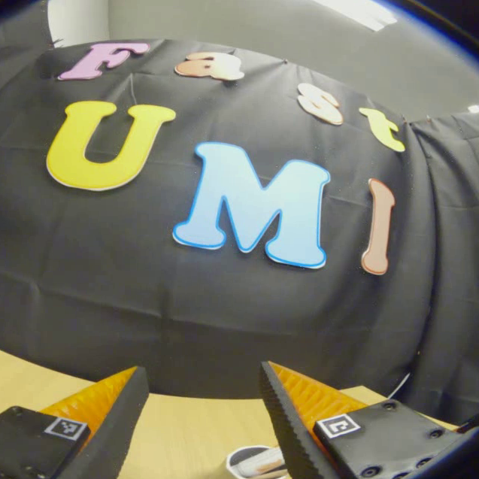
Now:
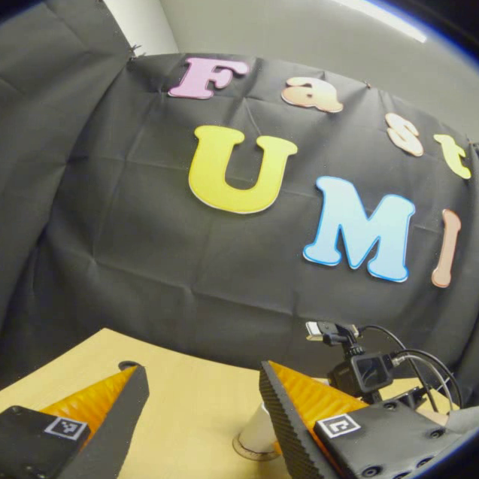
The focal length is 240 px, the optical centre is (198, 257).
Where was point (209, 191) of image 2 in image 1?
[65, 168]
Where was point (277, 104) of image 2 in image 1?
[167, 77]
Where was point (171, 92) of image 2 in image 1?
[61, 75]
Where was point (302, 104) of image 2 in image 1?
[195, 75]
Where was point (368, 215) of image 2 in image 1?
[264, 184]
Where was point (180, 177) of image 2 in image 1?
[41, 157]
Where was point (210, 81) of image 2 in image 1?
[104, 62]
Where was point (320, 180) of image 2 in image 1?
[201, 147]
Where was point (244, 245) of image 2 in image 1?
[94, 227]
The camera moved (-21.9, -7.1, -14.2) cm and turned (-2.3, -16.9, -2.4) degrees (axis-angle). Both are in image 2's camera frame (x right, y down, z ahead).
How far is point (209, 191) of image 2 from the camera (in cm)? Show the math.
In image 1: (65, 168)
Lens distortion: too large to triangulate
Depth: about 75.6 cm
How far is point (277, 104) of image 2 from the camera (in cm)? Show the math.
In image 1: (167, 77)
Lens distortion: too large to triangulate
Depth: about 74.8 cm
